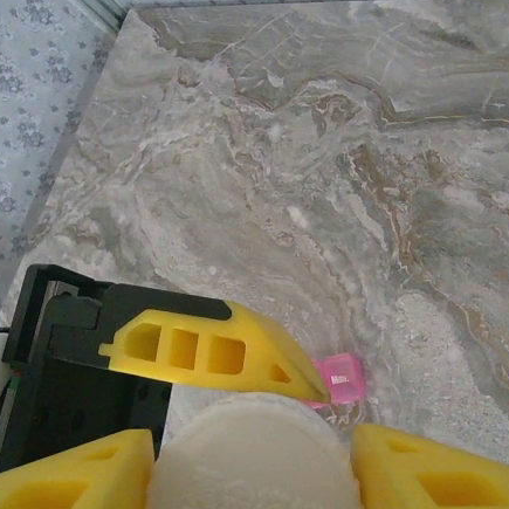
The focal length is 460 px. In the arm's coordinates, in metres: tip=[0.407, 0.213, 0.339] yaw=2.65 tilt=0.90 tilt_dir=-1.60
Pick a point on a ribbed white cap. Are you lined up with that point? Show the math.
Ribbed white cap: pixel (250, 492)
Spot straight below the gripper: (252, 448)
Offset right in the image ≈ 0.003 m
Offset up in the image ≈ -0.008 m
Image right, in the arm's axes = (cos(yaw), sin(yaw)) = (cos(2.65), sin(2.65)) = (-0.882, 0.472)
Image up, in the arm's axes = (-sin(yaw), cos(yaw)) = (-0.472, -0.882)
Move = offset right · image right + offset up · image up = 0.003 · (-0.882, 0.472) + (-0.008) · (-0.472, -0.882) = (0.001, 0.008) m
Goal = tip + move = (0.407, 0.213) + (0.001, 0.008) = (0.408, 0.221) m
Distance to move = √(0.001² + 0.008²) = 0.008 m
Lined up (within 0.02 m)? 0.008 < 0.02, so yes
